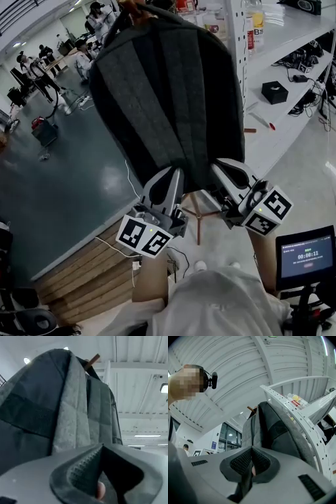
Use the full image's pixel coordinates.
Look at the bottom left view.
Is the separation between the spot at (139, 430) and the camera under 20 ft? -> Yes
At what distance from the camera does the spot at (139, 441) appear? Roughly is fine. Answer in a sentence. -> The picture puts the spot at (139, 441) at a depth of 16 ft.
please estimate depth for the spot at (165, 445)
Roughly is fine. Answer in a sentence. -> Along the camera's viewing axis, the spot at (165, 445) is 14 ft out.
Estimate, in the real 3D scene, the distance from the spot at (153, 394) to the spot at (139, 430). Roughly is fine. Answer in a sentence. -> The direct distance between the spot at (153, 394) and the spot at (139, 430) works out to 8 ft.
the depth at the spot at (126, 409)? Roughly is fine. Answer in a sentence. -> The spot at (126, 409) appears at a camera distance of 9 ft.
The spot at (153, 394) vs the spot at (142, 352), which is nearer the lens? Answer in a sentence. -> The nearer to the camera, of the spot at (153, 394) and the spot at (142, 352), is the spot at (142, 352).
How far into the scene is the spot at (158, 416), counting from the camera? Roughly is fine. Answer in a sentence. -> The spot at (158, 416) lies at roughly 8 ft from the camera.
